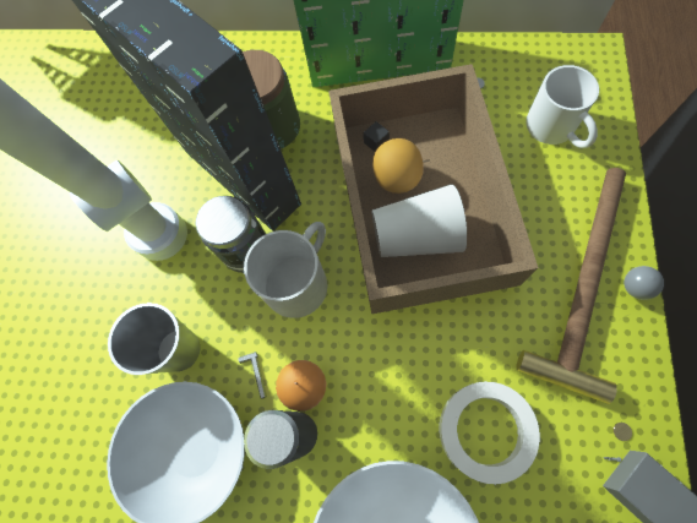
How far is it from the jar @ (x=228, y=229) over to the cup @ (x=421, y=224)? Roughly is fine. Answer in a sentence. Going straight from the jar @ (x=228, y=229) to the cup @ (x=421, y=224) covers 229 millimetres.
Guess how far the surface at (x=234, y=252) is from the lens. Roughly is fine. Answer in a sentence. From the viewpoint of this photo, the surface at (x=234, y=252) is 554 millimetres away.
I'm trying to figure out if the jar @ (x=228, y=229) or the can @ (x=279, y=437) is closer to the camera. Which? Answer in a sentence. Of the two, the jar @ (x=228, y=229) and the can @ (x=279, y=437), the one nearest the camera is the can.
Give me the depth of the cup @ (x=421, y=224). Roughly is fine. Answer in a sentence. By my estimate, the cup @ (x=421, y=224) is 546 millimetres from the camera.
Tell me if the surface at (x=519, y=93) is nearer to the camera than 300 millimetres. No
